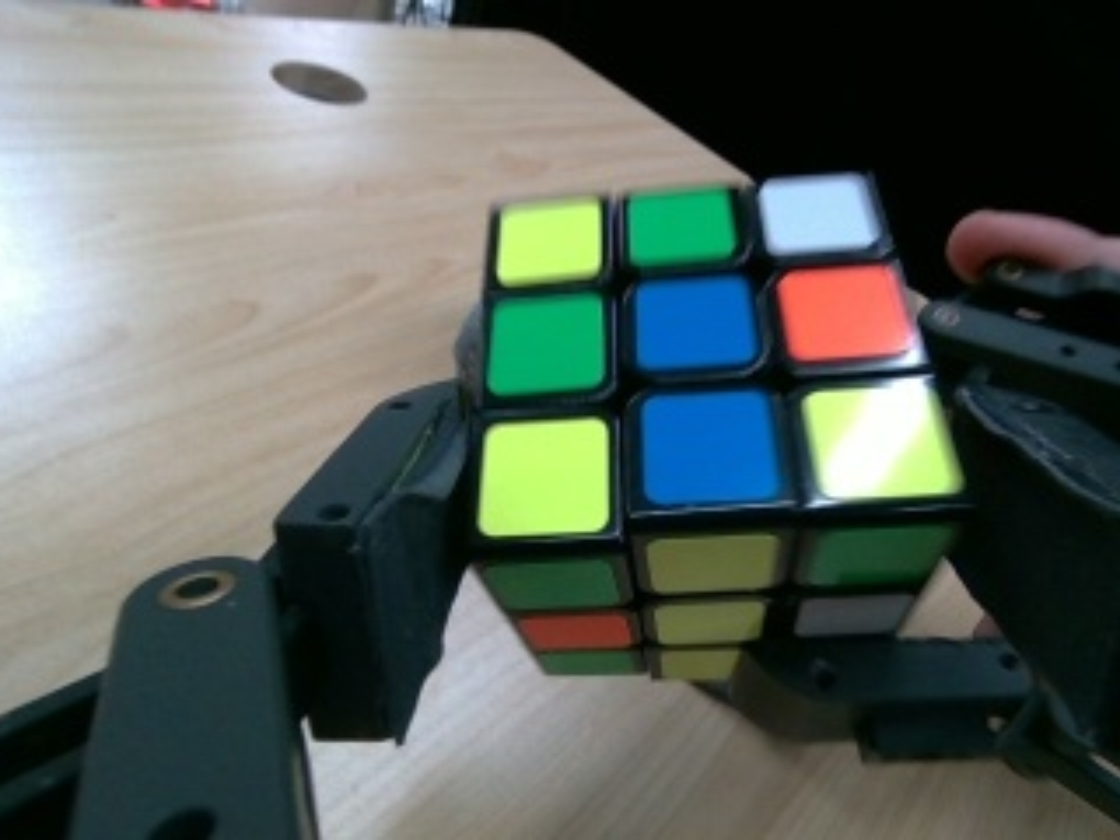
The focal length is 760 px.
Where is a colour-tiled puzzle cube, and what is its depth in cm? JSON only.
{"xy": [719, 491], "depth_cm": 7.9}
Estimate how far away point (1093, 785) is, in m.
0.117
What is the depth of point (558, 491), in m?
0.082
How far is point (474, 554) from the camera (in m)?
0.083
